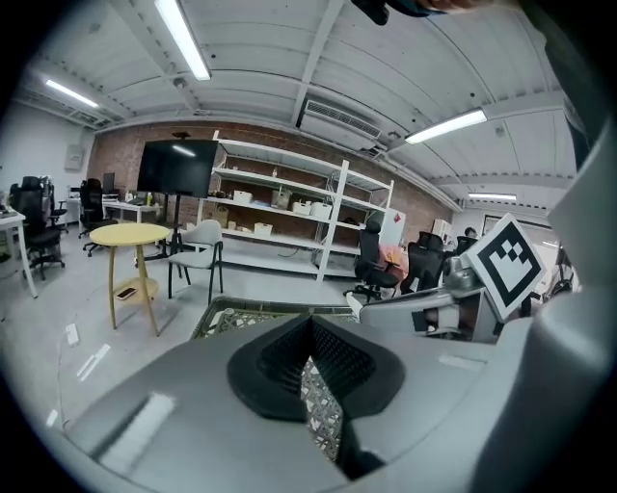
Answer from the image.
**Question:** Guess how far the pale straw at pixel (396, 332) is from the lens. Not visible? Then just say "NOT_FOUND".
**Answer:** NOT_FOUND

